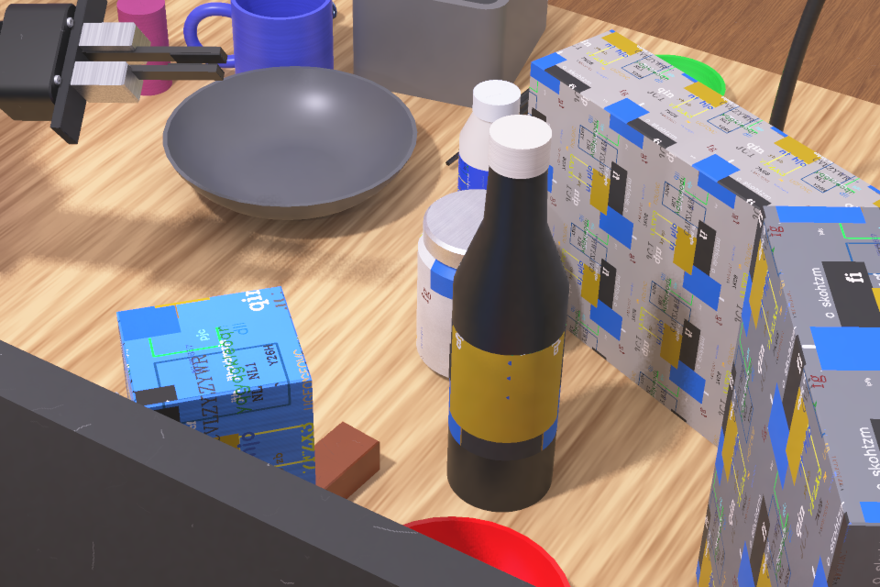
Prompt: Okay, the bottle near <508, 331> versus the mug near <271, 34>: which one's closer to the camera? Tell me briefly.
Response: Looks like the bottle.

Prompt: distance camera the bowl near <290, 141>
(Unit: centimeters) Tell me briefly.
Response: About 118.6 centimeters from the camera.

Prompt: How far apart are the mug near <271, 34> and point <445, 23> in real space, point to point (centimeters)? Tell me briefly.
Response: Just about 12.5 centimeters.

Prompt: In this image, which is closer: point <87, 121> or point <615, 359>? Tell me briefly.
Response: Point <615, 359> sits closer.

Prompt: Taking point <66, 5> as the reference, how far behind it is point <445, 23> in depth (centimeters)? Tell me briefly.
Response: Point <445, 23> is 31.4 centimeters farther back.

